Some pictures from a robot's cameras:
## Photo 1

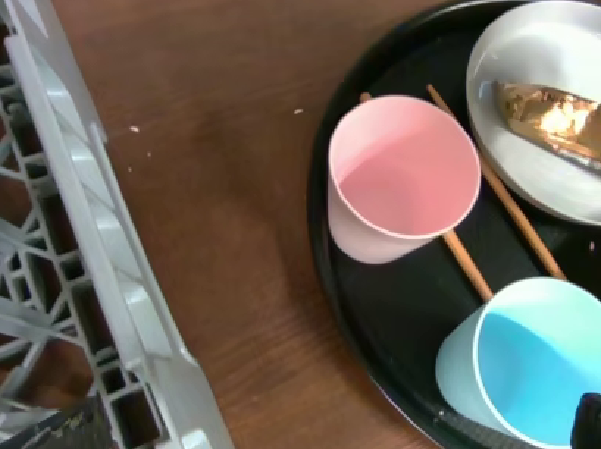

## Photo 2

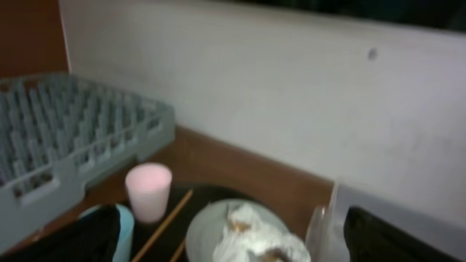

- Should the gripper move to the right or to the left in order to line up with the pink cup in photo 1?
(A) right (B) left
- A
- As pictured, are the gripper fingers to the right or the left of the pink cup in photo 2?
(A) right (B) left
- A
